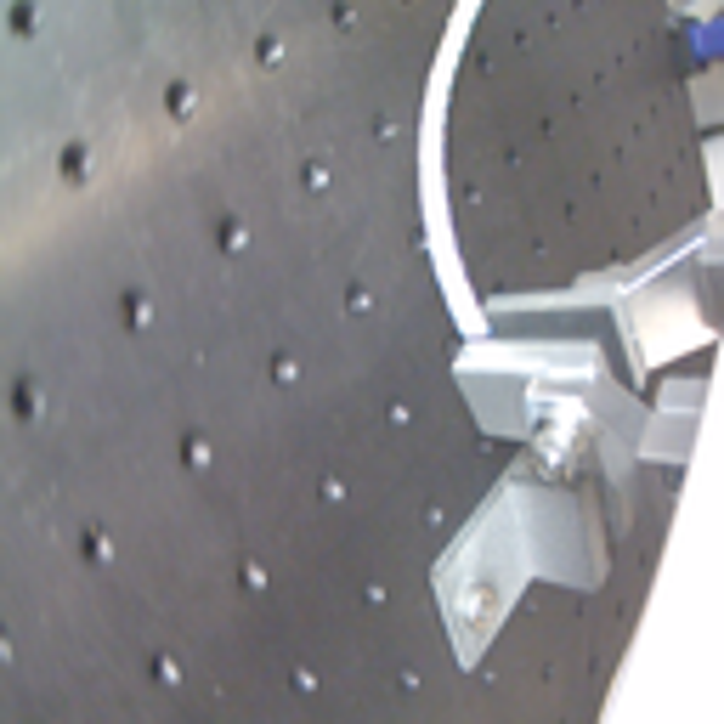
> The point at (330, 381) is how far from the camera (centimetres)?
14.3 cm
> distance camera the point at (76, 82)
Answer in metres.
0.106 m
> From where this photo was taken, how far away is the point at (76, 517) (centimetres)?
10.6 cm
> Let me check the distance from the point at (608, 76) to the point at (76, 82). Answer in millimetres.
210 mm
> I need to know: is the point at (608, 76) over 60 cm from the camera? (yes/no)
No
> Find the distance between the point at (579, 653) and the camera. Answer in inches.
8.4 in
